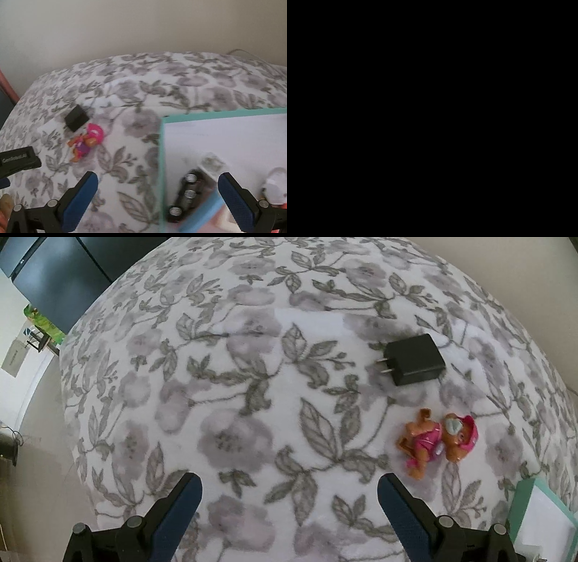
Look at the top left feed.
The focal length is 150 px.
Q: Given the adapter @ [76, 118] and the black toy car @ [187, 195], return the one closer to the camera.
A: The black toy car sits closer.
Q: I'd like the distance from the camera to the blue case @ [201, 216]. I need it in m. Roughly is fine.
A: The camera is 0.12 meters from the blue case @ [201, 216].
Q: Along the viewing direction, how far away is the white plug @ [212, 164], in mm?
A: Depth: 147 millimeters.
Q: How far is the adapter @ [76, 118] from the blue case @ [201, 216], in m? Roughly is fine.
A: Somewhere around 0.29 meters.
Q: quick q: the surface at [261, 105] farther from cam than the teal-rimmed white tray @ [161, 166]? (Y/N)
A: Y.
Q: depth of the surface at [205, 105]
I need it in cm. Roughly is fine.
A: Roughly 26 centimeters.
